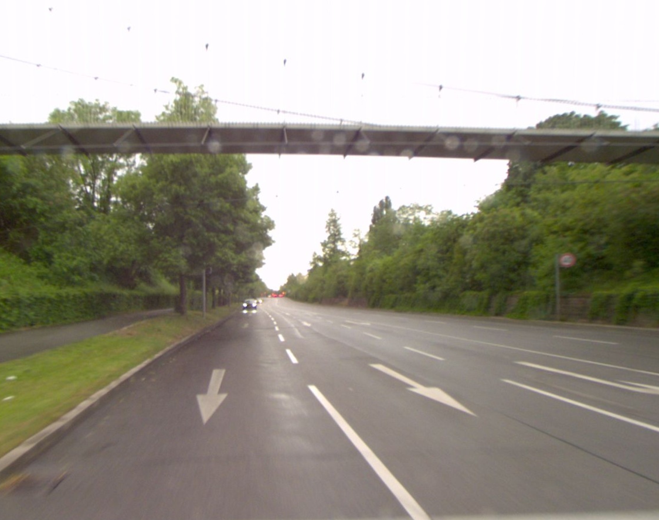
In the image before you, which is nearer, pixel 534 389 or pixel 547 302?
pixel 534 389

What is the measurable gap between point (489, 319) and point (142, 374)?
962 inches

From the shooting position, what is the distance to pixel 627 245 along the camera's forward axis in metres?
24.4

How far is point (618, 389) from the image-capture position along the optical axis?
10.1 metres

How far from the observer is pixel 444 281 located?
39.6 metres

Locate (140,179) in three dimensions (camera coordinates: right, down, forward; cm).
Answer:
(-898, -374, 2392)

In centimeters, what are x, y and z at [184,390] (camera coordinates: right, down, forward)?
(-273, 240, 932)

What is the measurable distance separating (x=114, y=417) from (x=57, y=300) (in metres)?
14.1

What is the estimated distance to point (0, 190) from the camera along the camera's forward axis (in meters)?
25.0

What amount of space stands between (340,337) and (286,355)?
20.1 ft

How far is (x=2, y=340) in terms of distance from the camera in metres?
13.6

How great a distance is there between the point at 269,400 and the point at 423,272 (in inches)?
1473

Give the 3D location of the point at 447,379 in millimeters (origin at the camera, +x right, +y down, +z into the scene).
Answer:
(2097, 2325, 10679)

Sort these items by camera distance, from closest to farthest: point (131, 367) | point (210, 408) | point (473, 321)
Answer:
1. point (210, 408)
2. point (131, 367)
3. point (473, 321)

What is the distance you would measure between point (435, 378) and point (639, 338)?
12.5m

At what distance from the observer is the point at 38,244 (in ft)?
82.4

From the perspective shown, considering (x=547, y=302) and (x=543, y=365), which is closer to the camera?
(x=543, y=365)

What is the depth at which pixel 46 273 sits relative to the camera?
23.7 m

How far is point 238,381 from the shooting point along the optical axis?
34.4ft

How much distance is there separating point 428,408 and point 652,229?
755 inches

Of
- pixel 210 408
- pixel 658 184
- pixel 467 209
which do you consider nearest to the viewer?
pixel 210 408

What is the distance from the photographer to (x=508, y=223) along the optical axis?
103 ft

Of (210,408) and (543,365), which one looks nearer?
(210,408)
